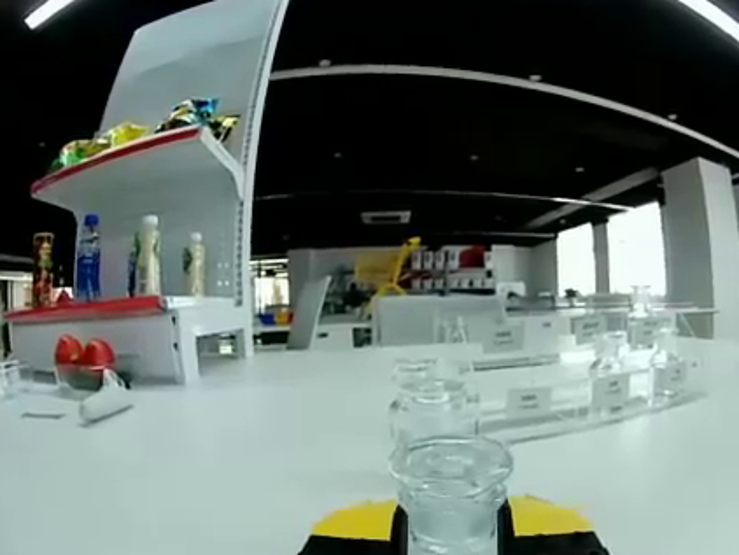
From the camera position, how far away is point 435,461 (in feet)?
0.315

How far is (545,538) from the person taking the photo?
0.211ft

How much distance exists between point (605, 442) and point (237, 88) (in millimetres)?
1267

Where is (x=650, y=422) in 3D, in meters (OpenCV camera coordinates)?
(0.292, 0.151, 0.286)

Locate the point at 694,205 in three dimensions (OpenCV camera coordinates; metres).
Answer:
(3.719, -1.007, 3.071)

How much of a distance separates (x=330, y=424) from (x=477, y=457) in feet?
1.131

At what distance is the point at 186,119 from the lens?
0.759 m

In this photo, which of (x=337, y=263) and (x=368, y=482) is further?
(x=337, y=263)

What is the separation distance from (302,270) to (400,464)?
6142 mm

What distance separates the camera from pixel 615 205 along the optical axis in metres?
4.604

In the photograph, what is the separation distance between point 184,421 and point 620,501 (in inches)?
19.19

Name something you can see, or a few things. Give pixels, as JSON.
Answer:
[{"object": "clear reagent rack", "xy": [580, 391]}]

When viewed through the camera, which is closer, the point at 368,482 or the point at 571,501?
the point at 571,501

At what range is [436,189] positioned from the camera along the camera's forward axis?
5.138 meters

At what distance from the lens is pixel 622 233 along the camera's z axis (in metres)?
4.602

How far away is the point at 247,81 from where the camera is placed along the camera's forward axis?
1035mm

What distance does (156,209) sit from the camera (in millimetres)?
964

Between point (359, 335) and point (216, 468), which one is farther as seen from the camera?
point (359, 335)
